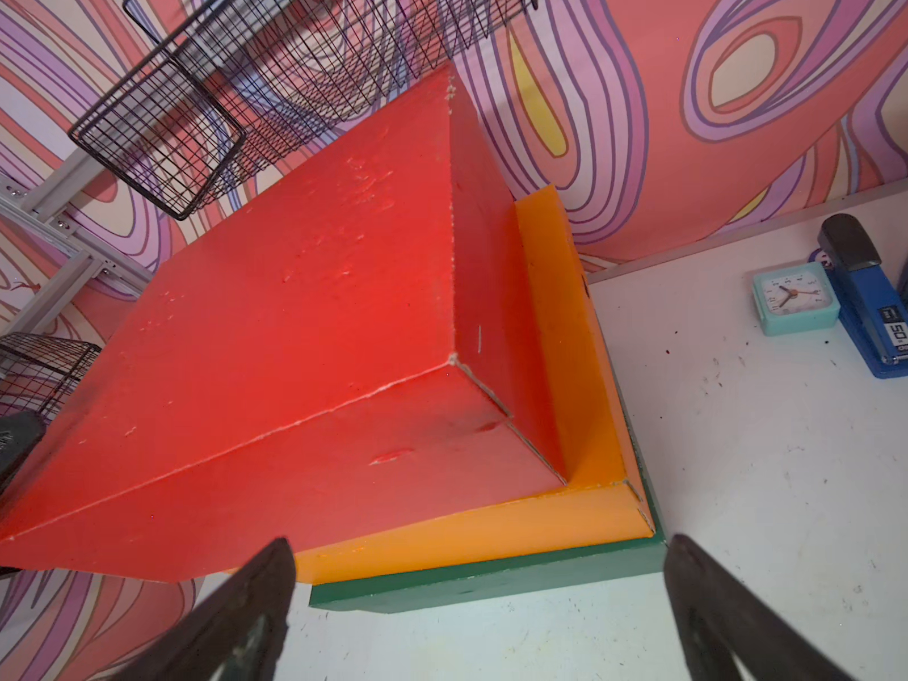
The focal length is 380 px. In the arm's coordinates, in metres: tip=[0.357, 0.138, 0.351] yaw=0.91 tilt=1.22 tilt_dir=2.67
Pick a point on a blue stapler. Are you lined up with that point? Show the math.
Blue stapler: at (884, 336)
Going straight down, the gripper lands at: (663, 656)
Gap right in the image ≈ 0.251 m
Gap up in the image ≈ 0.207 m
Image right, in the arm's axes = (cos(yaw), sin(yaw)) = (cos(0.91), sin(0.91)) = (0.614, 0.790)
Image up, in the arm's axes = (-sin(yaw), cos(yaw)) = (-0.790, 0.614)
Move = gap right * image right + gap up * image up = 0.251 * (0.614, 0.790) + 0.207 * (-0.790, 0.614) = (-0.009, 0.325) m
Target = tip + move = (0.357, 0.138) + (-0.009, 0.325) = (0.348, 0.463) m
Length of the move = sqrt((-0.009)^2 + 0.325^2) = 0.325 m
Lined up (within 0.02 m)? 0.325 >= 0.02, so no
